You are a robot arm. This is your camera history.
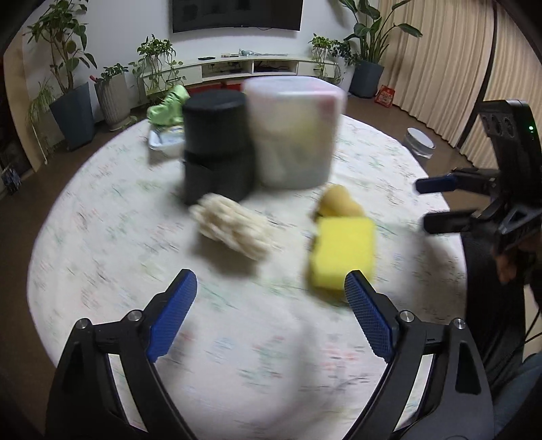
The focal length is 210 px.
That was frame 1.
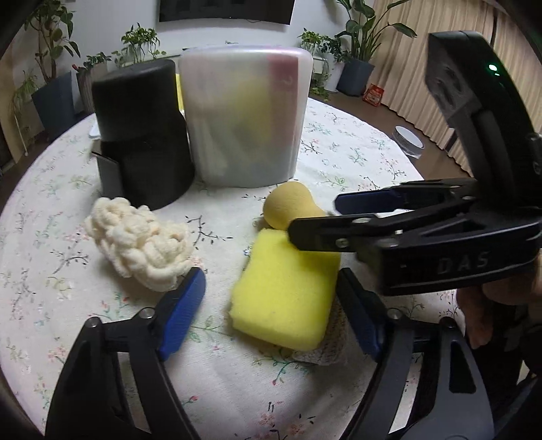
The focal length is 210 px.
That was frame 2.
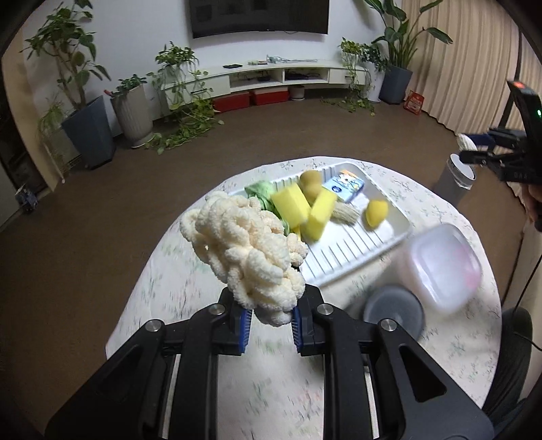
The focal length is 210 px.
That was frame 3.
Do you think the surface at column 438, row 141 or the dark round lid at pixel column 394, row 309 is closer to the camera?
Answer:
the dark round lid at pixel column 394, row 309
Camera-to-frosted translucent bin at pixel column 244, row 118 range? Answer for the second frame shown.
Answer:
142mm
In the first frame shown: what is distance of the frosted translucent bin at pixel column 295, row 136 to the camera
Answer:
204mm
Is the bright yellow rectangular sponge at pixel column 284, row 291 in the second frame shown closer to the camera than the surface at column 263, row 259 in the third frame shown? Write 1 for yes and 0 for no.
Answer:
0
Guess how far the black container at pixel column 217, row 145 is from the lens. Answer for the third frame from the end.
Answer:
180mm
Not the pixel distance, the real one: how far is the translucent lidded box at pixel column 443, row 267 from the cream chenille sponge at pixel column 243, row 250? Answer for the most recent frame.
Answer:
195mm
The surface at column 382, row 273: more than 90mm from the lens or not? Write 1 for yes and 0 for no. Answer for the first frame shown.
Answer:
1
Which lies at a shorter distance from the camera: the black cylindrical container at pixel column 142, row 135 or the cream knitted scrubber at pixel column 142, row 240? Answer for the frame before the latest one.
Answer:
the cream knitted scrubber
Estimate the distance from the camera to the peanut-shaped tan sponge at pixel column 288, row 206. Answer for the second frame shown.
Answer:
143mm
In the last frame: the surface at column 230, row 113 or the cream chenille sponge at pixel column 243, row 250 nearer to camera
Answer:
the cream chenille sponge at pixel column 243, row 250
